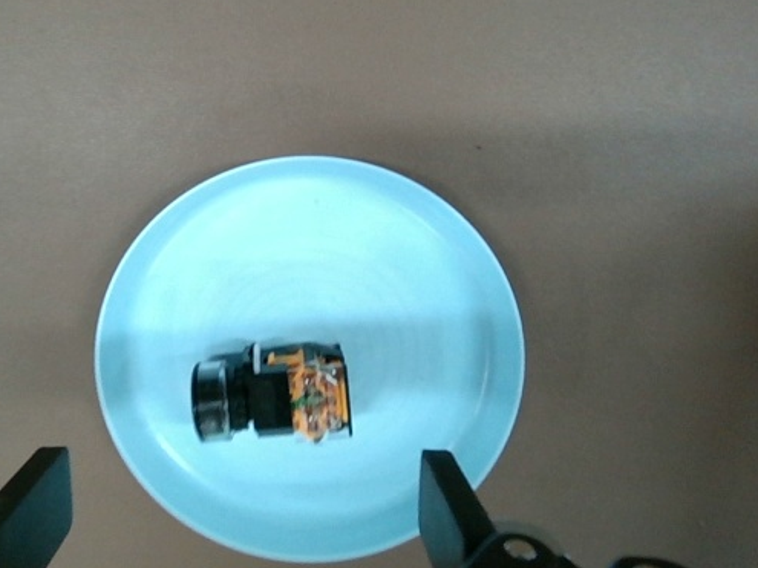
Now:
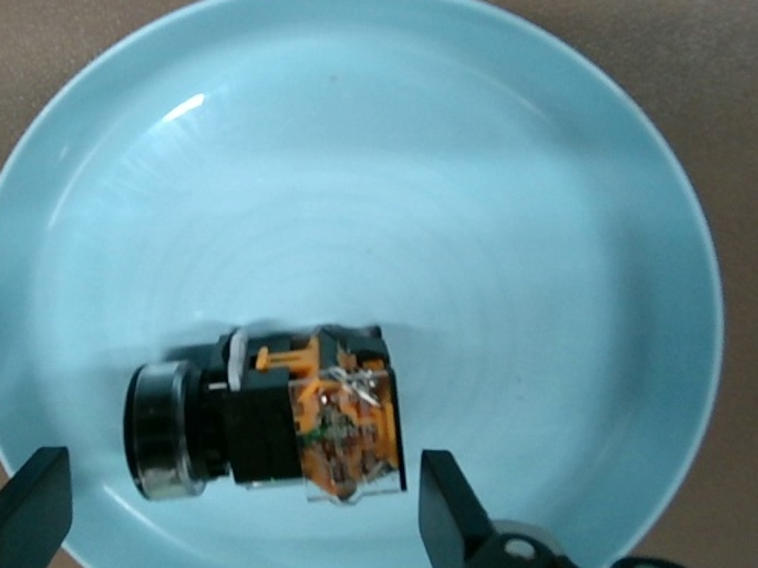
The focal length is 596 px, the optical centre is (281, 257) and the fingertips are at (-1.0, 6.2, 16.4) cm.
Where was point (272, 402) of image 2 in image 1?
[277, 381]
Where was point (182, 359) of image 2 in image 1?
[223, 358]
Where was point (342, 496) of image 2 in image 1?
[315, 440]
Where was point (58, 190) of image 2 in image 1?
[154, 258]
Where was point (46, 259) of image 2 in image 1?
[142, 298]
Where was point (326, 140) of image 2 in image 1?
[311, 234]
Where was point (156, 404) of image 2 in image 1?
[210, 384]
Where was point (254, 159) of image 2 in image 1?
[270, 243]
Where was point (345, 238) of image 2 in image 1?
[320, 290]
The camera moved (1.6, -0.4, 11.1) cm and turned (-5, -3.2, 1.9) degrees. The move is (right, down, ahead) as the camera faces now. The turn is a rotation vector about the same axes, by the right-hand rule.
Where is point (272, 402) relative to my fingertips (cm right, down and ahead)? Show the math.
Match in image 1: (277, 381)
Lens distortion: small
With the camera's turn undone = (277, 381) rotated by (5, 3.2, -1.9) degrees = (313, 327)
Disparity in y = 327 - 402 = -75 px
Pixels from centre = 327 - 257 = 70 px
Depth = (focal length * move down - pixels from centre * move ahead) / disparity = (596 * (-0.4) - 70 * 11.1) / (-75) = (-238.4 - 777) / (-75) = -1015.4 / (-75) = 13.5 cm
Right of the camera = (x - centre x) * depth / focal length = (272 - 281) * 13.5 / 596 = -0.2 cm
Down from the camera = (y - centre y) * depth / focal length = (402 - 257) * 13.5 / 596 = 3.3 cm
From the fingertips = (right, down, depth) - fingertips = (-0.2, 3.3, 13.5) - (-1.0, 6.2, 16.4) = (0.8, -2.9, -2.9) cm
If I closed now, would that point be between the fingertips? no
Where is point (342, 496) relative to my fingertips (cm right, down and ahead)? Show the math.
Match in image 1: (315, 440)
Lens distortion: small
With the camera's turn undone = (315, 440) rotated by (5, 3.2, -1.9) degrees = (353, 383)
Disparity in y = 383 - 496 = -113 px
Pixels from centre = 383 - 257 = 126 px
Depth = (focal length * move down - pixels from centre * move ahead) / disparity = (596 * (-0.4) - 126 * 11.1) / (-113) = (-238.4 - 1398.6) / (-113) = -1637 / (-113) = 14.5 cm
Right of the camera = (x - centre x) * depth / focal length = (342 - 281) * 14.5 / 596 = 1.5 cm
Down from the camera = (y - centre y) * depth / focal length = (496 - 257) * 14.5 / 596 = 5.8 cm
From the fingertips = (right, down, depth) - fingertips = (1.5, 5.8, 14.5) - (-1.0, 6.2, 16.4) = (2.5, -0.4, -1.9) cm
If I closed now, would that point be between the fingertips? maybe
